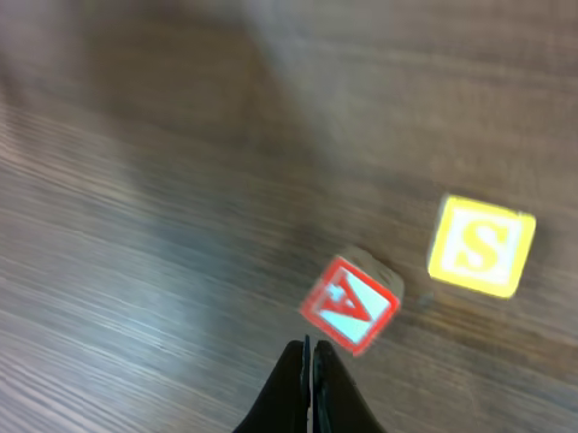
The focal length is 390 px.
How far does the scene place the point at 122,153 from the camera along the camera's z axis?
212 mm

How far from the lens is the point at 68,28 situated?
21.6 centimetres

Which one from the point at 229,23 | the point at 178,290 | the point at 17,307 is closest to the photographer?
the point at 229,23

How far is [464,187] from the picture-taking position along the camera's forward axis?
0.157 metres

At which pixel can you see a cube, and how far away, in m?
(348, 304), 0.151 m

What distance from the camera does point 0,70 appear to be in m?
0.235

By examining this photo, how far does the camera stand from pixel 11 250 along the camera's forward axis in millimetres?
248

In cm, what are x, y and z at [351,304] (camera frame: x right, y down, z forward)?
(2.4, 3.4, 15.1)

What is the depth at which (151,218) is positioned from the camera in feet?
0.691

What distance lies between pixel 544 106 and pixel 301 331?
0.466 feet

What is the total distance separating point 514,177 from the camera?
15.1 cm

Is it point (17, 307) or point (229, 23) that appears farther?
point (17, 307)

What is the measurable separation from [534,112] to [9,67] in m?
0.275

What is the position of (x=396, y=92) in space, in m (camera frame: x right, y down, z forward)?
(0.046, -0.053, 0.162)

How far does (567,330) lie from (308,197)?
0.120m

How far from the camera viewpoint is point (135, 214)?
8.41 inches

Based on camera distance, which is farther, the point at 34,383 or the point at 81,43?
the point at 34,383

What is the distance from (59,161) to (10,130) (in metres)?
0.041
